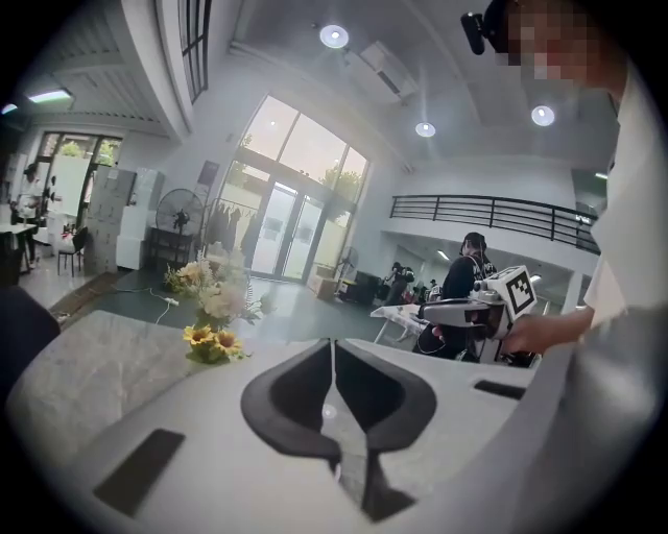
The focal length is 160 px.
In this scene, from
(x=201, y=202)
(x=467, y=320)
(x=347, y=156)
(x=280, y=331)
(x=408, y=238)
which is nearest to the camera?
(x=467, y=320)

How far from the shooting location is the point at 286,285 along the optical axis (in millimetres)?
3962

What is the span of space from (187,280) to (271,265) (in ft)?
12.258

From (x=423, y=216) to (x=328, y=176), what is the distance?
10.106 ft

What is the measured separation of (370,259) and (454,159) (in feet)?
14.049

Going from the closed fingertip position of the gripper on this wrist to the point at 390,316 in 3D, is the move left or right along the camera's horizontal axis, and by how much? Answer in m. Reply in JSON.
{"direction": "right", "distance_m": 0.650}

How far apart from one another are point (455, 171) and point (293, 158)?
4.631m

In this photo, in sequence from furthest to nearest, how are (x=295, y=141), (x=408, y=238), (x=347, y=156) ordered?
1. (x=408, y=238)
2. (x=347, y=156)
3. (x=295, y=141)

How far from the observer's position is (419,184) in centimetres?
453.6

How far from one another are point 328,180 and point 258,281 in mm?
3251

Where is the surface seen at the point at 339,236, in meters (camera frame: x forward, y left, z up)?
(4.710, -0.251, 0.797)

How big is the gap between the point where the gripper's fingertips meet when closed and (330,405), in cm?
50.2

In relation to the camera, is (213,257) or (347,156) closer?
(213,257)

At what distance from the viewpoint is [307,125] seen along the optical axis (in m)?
3.313

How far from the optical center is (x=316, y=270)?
4153mm

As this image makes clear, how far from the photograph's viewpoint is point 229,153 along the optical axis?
239.5 centimetres

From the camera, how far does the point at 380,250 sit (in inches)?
208.42

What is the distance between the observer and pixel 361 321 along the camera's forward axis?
3188mm

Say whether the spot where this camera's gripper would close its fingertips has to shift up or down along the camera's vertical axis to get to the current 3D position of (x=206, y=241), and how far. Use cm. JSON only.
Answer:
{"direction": "up", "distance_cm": 45.8}

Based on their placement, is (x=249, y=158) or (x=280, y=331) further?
(x=249, y=158)

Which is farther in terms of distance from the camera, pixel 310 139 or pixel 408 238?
pixel 408 238

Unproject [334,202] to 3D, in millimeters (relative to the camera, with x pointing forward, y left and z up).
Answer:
(4369, -89, 1728)

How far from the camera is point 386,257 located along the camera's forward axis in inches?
217.23

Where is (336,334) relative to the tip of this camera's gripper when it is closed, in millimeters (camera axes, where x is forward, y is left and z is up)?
(2304, -76, -1123)

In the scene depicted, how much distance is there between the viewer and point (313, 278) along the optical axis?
13.596 ft

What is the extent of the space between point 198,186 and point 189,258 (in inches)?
53.70

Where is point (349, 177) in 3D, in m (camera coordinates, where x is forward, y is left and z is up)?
(4.425, -0.539, 2.585)
